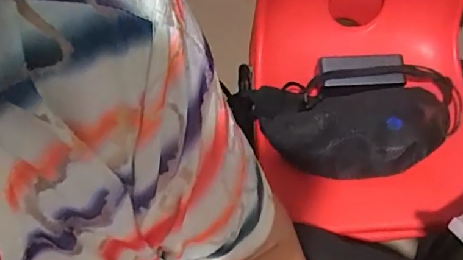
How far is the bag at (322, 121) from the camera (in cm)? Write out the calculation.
Edges: (220, 86), (452, 86)
True size: about 32.9 cm
Size in the image = 452 - 220 = 232 px
Focal length: about 470 px
Depth = focal length * true size / size in the image = 470 * 32.9 / 232 = 66.7 cm
